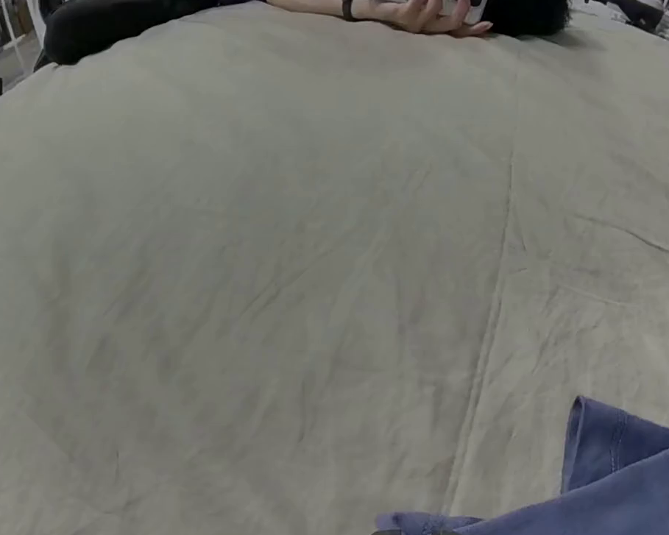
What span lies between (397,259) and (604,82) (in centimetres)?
35.2

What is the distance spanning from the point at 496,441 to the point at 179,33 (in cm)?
66.7

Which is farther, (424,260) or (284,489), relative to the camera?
(424,260)

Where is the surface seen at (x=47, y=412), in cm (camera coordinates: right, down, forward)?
(-13.6, 5.7, 16.0)

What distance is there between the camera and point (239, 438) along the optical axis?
0.471 ft

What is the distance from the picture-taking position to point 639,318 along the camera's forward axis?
0.159 m

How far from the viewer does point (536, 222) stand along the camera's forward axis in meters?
0.206

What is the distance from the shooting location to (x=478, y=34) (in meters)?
0.443

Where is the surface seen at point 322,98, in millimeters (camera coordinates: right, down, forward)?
(-13, -133, 320)

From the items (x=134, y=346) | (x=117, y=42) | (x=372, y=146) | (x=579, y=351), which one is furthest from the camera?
(x=117, y=42)

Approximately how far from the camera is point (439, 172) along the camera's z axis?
24.0cm

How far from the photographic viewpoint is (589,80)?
0.356 meters

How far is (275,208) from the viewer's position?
0.753 ft

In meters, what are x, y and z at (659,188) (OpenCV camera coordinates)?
(0.217, -0.066, 0.228)

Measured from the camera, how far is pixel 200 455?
141 millimetres

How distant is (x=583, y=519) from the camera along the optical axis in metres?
0.100

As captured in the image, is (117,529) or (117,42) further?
(117,42)

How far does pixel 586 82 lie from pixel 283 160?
0.316 m

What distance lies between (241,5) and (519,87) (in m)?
0.540

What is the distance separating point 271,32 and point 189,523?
20.53 inches

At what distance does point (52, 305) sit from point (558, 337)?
257 millimetres

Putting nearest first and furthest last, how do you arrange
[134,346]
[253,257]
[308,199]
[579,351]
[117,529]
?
[117,529] → [579,351] → [134,346] → [253,257] → [308,199]

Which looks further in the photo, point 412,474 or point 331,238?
point 331,238
